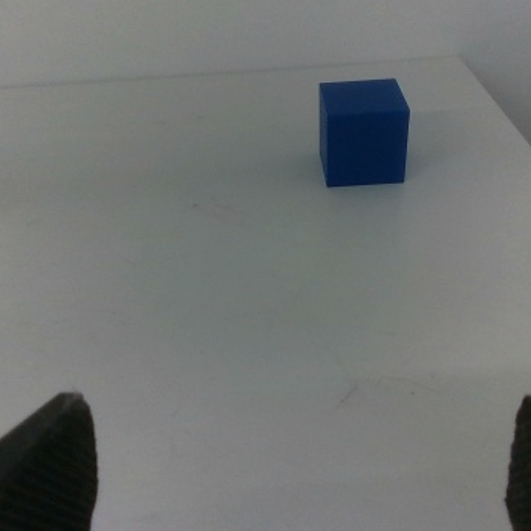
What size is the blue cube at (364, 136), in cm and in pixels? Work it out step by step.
Actual size ≈ 6.9 cm
Edges: (364, 81), (364, 184)
Size in pixels = 184 - 81 = 103 px
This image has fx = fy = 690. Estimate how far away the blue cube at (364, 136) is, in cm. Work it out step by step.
Distance = focal length × actual size / size in pixels = 690 × 6.9 / 103 = 46.2 cm
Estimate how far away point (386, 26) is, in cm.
61.0
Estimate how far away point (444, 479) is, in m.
0.264
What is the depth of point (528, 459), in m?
0.111
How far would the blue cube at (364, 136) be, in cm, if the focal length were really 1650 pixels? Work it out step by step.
Distance = focal length × actual size / size in pixels = 1650 × 6.9 / 103 = 110.5 cm
